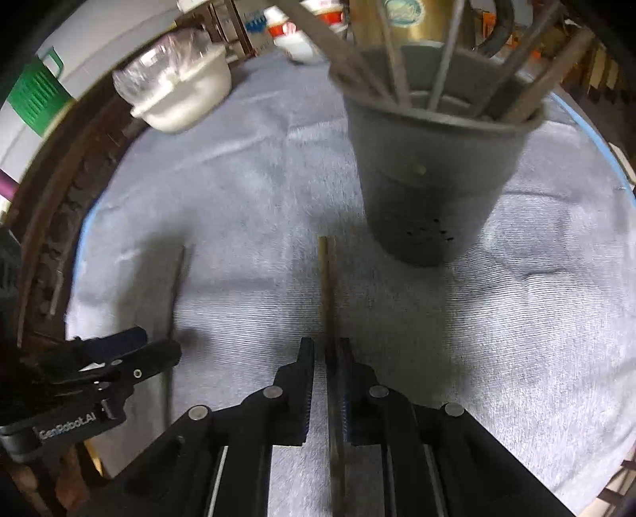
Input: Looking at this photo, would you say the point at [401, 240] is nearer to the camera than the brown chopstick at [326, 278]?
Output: yes
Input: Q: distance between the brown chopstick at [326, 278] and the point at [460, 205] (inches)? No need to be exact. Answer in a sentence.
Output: Taking depth into account, the brown chopstick at [326, 278] and the point at [460, 205] are 3 inches apart.
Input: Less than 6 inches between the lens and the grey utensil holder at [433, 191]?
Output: yes
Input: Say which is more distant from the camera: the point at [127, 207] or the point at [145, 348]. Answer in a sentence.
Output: Between the point at [127, 207] and the point at [145, 348], the one lying at greater depth is the point at [127, 207].
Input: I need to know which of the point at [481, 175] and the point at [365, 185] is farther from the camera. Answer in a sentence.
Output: Of the point at [481, 175] and the point at [365, 185], the one sitting further away is the point at [365, 185].
